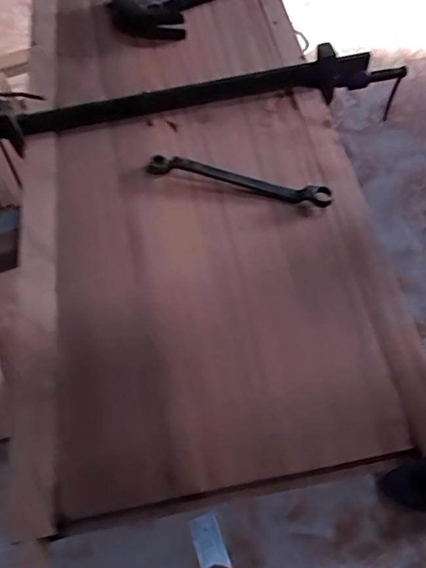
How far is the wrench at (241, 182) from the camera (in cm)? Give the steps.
Edge pixels: (148, 163), (332, 200)
Physical span across the view ~ 19.3 cm
Apparent span = sqrt((332 - 148)**2 + (200 - 163)**2) = 188 px
Focal length ~ 450 px
Distance from the camera = focal length * physical span / apparent span = 450 * 19.3 / 188 = 46.2 cm
